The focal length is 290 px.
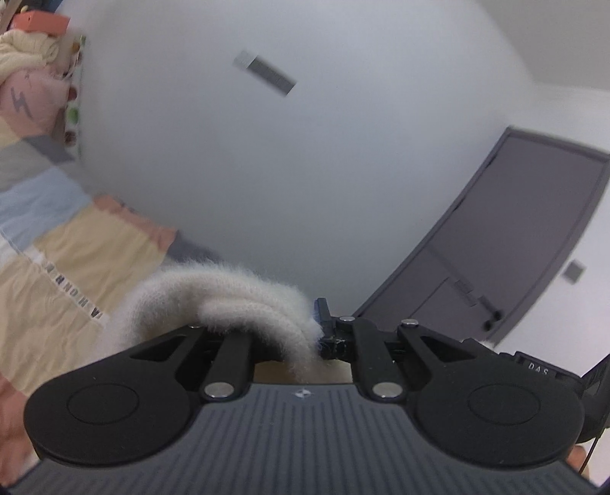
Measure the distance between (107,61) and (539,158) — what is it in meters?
2.583

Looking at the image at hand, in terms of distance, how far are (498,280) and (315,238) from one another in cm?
106.2

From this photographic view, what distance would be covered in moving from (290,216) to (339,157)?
0.433m

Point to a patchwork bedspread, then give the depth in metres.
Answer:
[64, 274], 0.354 metres

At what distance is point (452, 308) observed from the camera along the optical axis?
4.376 ft

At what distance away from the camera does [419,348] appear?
0.079m

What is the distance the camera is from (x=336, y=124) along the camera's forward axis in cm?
146.1

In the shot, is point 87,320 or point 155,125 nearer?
point 87,320

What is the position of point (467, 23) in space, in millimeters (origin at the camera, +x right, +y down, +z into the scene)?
(1062, -1417, 1234)

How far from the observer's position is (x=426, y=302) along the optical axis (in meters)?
1.525

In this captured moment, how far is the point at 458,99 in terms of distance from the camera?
1.451m

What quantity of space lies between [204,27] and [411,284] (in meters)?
1.944

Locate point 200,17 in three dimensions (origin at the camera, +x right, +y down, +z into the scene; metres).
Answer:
(-0.568, -1.199, 1.119)

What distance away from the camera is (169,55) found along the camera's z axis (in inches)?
46.46

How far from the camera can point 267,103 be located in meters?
1.375

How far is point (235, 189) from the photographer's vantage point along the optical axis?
5.021 ft

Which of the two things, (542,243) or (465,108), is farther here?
(465,108)

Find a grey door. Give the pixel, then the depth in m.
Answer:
(514, 236), 1.187 m

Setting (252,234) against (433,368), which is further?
(252,234)
